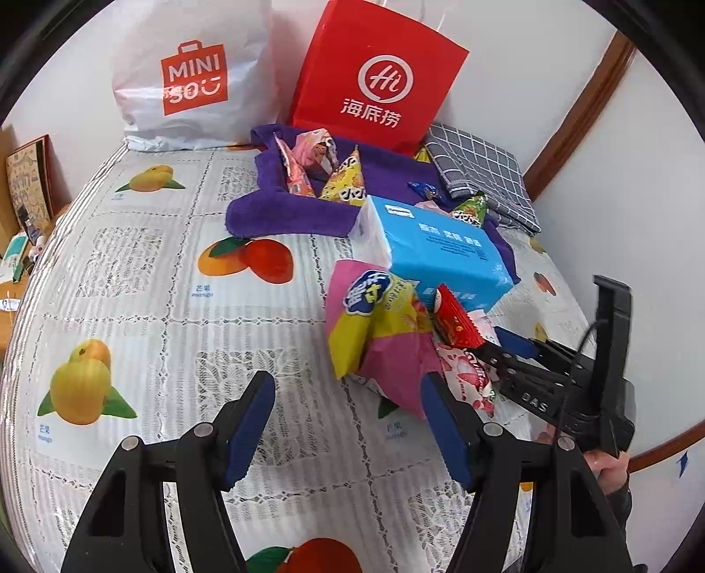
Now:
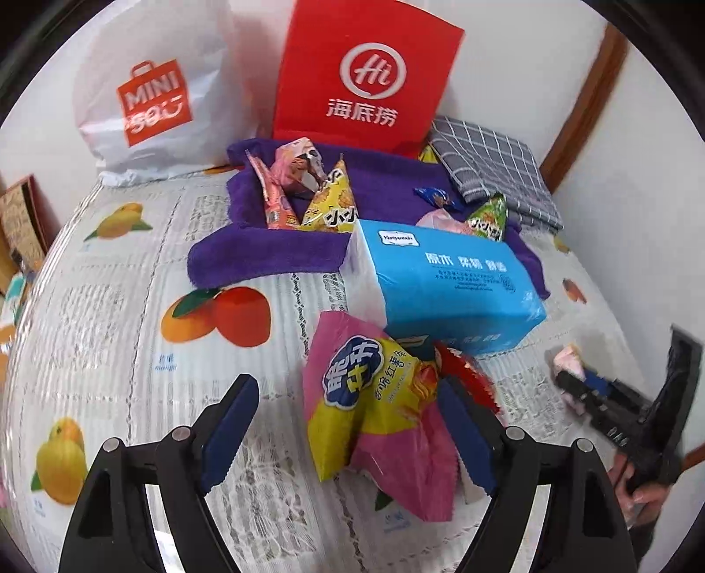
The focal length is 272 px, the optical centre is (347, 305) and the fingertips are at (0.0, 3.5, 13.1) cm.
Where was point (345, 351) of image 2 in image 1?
[362, 279]
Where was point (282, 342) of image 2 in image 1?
[303, 283]
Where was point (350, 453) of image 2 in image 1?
[364, 356]
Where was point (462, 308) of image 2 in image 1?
[446, 264]
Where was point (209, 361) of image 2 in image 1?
[242, 291]
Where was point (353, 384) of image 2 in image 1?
[371, 297]
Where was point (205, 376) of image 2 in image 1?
[239, 302]
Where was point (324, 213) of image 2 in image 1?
[340, 190]
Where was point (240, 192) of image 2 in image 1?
[270, 165]
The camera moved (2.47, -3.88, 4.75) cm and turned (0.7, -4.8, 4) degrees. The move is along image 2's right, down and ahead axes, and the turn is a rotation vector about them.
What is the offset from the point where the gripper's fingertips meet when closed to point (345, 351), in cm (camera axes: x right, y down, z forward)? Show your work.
Same point in image 1: (362, 279)
Lens distortion: small
Without the rotation = (362, 279) rotated by (-0.7, 4.8, -4) degrees = (383, 280)
Parallax in y = 280 - 351 = -71 px
Pixels from centre = 280 - 305 = -25 px
Depth = (focal length × move down - pixels from centre × move ahead) / parallax = (272 × (-3.88) - (-25) × 4.75) / (-71) = (-1055.36 - (-118.75)) / (-71) = -936.61 / (-71) = 13.2 cm
Right of the camera = (x - centre x) × depth / focal length = (345 - 347) × 13.2 / 272 = -0.1 cm
Down from the camera = (y - centre y) × depth / focal length = (351 - 305) × 13.2 / 272 = 2.2 cm
From the fingertips = (right, down, depth) - fingertips = (-0.1, 2.2, 13.2) - (0.0, 3.5, 13.1) = (-0.1, -1.3, 0.1) cm
Would the fingertips close on that exact spot? maybe
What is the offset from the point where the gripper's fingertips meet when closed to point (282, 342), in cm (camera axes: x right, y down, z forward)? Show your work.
Same point in image 1: (303, 283)
Lens distortion: small
Without the rotation = (303, 283) rotated by (-0.7, 4.8, -4) degrees = (325, 289)
Parallax in y = 289 - 342 = -53 px
Pixels from centre = 289 - 305 = -16 px
Depth = (focal length × move down - pixels from centre × move ahead) / parallax = (272 × (-3.88) - (-16) × 4.75) / (-53) = (-1055.36 - (-76)) / (-53) = -979.36 / (-53) = 18.5 cm
Right of the camera ≈ -4.6 cm
Down from the camera ≈ 2.6 cm
From the fingertips = (right, down, depth) - fingertips = (-4.6, 2.6, 18.5) - (0.0, 3.5, 13.1) = (-4.6, -0.9, 5.4) cm
Would the fingertips close on that exact spot? no
